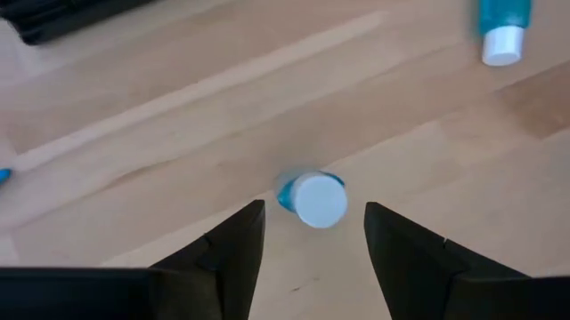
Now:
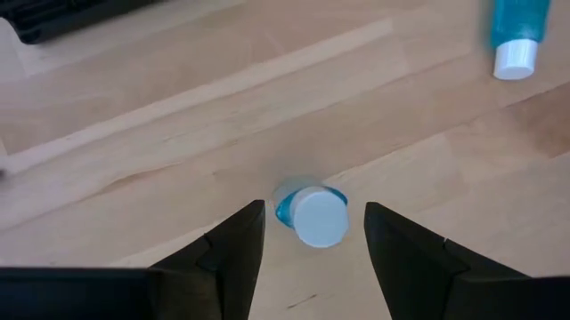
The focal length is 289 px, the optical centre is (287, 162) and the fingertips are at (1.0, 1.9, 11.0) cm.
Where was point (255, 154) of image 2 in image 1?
[258, 144]
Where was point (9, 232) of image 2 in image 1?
[20, 229]
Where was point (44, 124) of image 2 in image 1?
[48, 123]
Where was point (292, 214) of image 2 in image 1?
[293, 199]
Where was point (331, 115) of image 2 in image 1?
[329, 104]
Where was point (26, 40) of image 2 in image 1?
[28, 41]
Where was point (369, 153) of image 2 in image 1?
[367, 140]
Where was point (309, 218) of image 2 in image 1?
[309, 200]
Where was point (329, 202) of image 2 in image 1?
[327, 185]
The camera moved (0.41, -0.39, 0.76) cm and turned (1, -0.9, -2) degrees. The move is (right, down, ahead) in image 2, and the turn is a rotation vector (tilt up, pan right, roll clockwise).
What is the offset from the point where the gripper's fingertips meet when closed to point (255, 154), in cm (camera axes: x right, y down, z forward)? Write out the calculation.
Match in image 1: (258, 144)
Lens distortion: small
Without the rotation = (258, 144) rotated by (-1, 0.9, 2) degrees = (263, 148)
Parallax in x = 263 - 255 = 8 px, too small to triangulate
Depth by eye: about 20.3 cm
Right of the camera = (x - centre x) * depth / focal length = (255 - 287) * 20.3 / 289 = -2.2 cm
Down from the camera = (y - centre y) * depth / focal length = (154 - 162) * 20.3 / 289 = -0.6 cm
Offset = (right, down, depth) - fingertips = (-2.2, -0.6, 20.3) - (1.0, 1.9, 11.0) = (-3.2, -2.5, 9.3) cm
Is that point where the fingertips would close? no
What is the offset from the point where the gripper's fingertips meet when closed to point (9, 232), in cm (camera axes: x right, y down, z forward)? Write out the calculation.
Match in image 1: (20, 229)
Lens distortion: small
Without the rotation = (20, 229) rotated by (-1, 0.9, 2) degrees = (25, 224)
Parallax in x = 25 - 9 = 16 px
Pixels from centre = 25 - 287 = -262 px
Depth = (focal length * move right - pixels from centre * move ahead) / parallax = (289 * 0.41 - (-262) * 0.76) / 16 = (118.49 - (-199.12)) / 16 = 317.61 / 16 = 19.9 cm
Right of the camera: about -19.4 cm
Down from the camera: about 4.8 cm
Offset = (right, down, depth) - fingertips = (-19.4, 4.8, 19.9) - (1.0, 1.9, 11.0) = (-20.4, 2.9, 8.9) cm
Is that point where the fingertips would close? no
